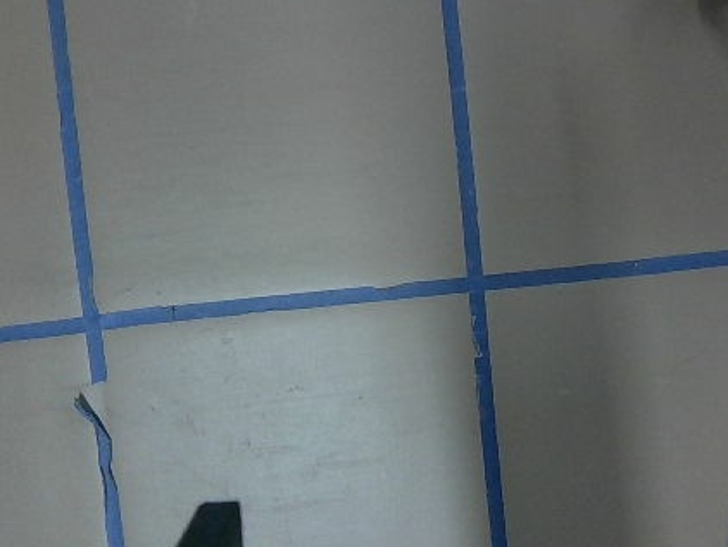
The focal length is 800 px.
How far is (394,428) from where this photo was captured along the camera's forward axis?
0.510 m

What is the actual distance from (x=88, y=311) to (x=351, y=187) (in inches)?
7.12

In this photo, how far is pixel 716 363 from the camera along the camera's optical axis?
0.495 meters

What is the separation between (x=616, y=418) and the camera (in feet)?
1.647

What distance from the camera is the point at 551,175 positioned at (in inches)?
19.29

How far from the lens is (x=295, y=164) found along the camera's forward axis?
0.498 m

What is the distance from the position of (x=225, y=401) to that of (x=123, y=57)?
0.222 meters

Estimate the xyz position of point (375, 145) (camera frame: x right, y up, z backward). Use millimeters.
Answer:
(7, 79, -494)

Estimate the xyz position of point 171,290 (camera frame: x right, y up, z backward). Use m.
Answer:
(-0.120, -0.010, -0.510)

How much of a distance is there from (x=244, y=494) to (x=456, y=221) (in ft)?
0.716

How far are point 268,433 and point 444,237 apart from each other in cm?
16.6

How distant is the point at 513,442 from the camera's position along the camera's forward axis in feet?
1.663

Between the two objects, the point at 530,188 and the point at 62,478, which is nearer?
the point at 530,188

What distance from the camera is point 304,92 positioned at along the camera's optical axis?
0.494 metres

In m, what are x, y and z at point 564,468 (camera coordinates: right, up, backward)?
(0.128, -0.124, -0.507)

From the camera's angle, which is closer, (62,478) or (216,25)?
(216,25)

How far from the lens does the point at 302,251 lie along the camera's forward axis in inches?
19.80

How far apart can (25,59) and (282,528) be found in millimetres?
333

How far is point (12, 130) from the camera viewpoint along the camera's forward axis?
50.5 cm

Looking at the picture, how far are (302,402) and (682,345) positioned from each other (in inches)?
9.52
